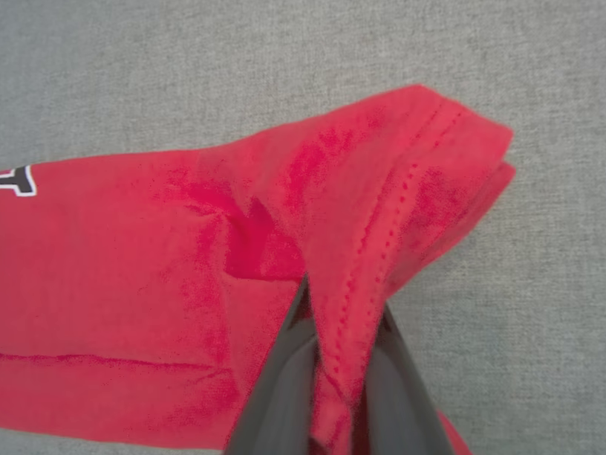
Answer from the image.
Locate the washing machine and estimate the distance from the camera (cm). I don't see the washing machine anywhere in the frame.
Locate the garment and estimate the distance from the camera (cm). (147, 272), 17.3 centimeters
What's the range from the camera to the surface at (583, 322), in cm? Looks like 12.0 centimeters.
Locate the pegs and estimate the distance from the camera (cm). No pegs in view, so I can't say.
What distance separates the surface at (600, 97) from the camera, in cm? Roughly 12.7 centimeters from the viewpoint.
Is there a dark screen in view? no
